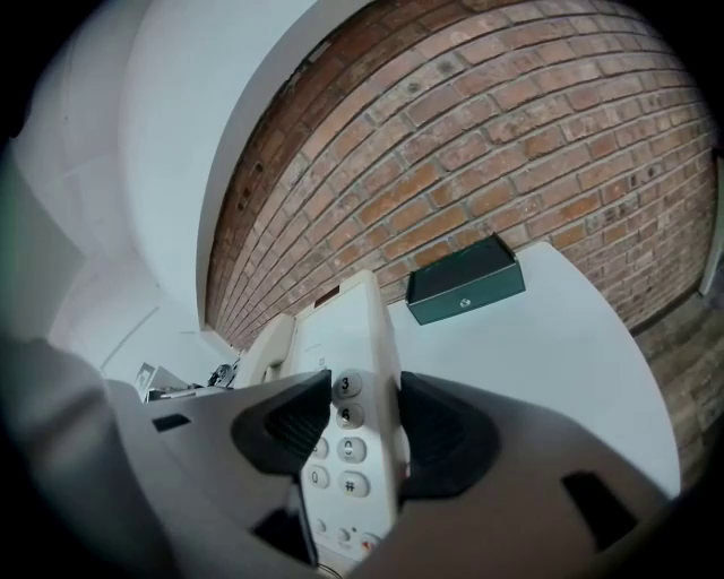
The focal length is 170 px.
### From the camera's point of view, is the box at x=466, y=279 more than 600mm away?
no

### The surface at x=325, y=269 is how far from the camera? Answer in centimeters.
about 60cm

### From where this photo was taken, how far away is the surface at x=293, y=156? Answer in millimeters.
about 390mm

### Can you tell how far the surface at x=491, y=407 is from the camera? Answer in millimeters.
about 47mm

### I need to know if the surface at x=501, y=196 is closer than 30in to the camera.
yes

